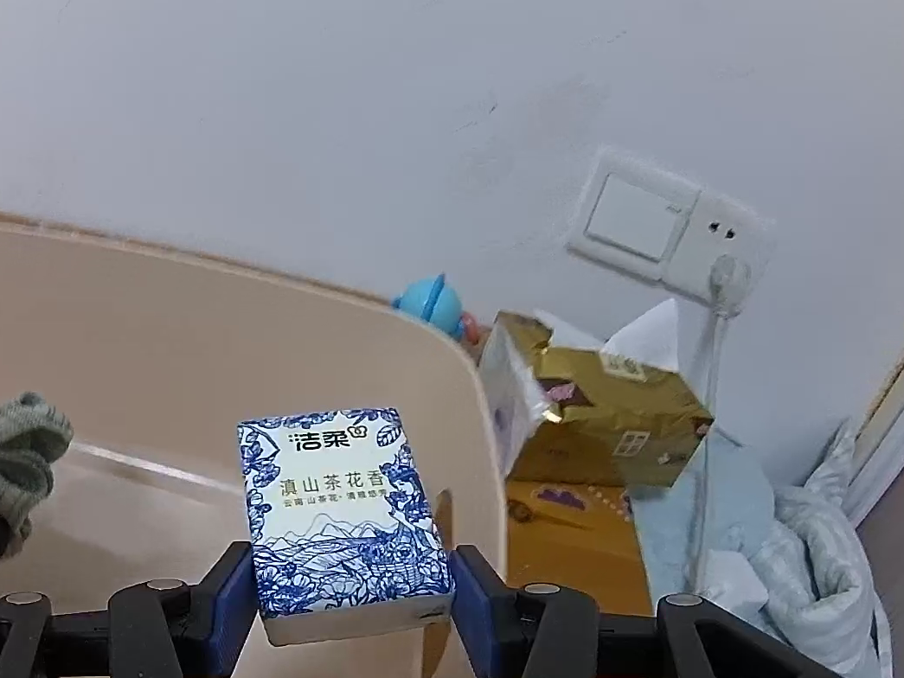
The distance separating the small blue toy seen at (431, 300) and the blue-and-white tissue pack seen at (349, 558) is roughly 303 mm.
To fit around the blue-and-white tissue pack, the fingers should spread 40 mm.
